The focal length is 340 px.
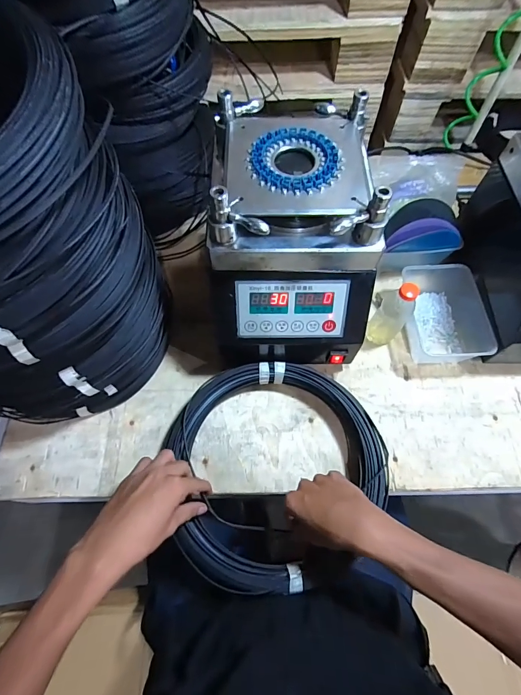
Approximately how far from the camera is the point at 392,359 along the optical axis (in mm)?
606

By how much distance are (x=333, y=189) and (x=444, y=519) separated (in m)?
1.220

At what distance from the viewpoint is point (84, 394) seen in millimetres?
458

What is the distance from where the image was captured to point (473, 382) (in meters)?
0.587

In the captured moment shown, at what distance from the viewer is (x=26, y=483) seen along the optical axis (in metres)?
0.519

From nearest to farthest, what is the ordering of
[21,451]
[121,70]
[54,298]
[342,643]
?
[54,298] < [342,643] < [121,70] < [21,451]

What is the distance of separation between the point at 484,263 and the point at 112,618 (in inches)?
34.03

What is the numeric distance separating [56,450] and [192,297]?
13.61 inches

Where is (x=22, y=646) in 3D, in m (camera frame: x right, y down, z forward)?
(-0.196, 0.247, 0.283)

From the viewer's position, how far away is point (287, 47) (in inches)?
33.77

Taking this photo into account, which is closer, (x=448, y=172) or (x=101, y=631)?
(x=101, y=631)

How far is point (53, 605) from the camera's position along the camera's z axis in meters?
0.301

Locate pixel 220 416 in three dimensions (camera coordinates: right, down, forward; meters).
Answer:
(-0.065, 0.113, 0.561)

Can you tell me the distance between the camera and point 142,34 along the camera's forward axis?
0.467m

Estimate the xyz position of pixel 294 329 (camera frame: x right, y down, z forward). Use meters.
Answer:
(0.049, -0.026, 0.492)

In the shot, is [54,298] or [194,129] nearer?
[54,298]

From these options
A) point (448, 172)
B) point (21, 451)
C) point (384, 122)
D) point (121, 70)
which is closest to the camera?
point (121, 70)

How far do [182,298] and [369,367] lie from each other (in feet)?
1.218

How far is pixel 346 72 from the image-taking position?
777 mm

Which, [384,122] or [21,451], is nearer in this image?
[21,451]

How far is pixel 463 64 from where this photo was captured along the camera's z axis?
0.746 m

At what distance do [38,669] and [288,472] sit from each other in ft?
1.117

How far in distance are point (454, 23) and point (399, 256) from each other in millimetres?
483
